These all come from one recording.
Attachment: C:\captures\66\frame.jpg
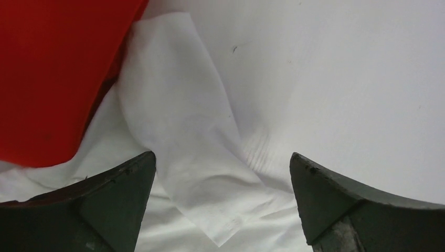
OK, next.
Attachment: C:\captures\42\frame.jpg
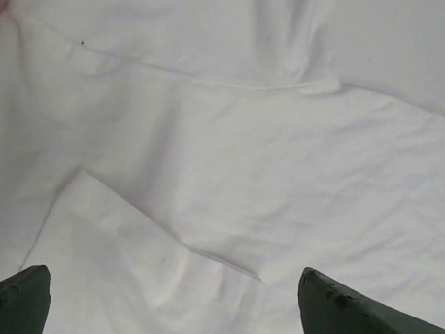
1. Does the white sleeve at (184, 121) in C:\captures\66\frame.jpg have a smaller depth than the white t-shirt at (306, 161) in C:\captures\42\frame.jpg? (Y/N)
Y
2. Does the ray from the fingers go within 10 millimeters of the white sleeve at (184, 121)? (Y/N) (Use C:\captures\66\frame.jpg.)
N
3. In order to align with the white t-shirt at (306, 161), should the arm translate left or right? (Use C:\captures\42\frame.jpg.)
Right
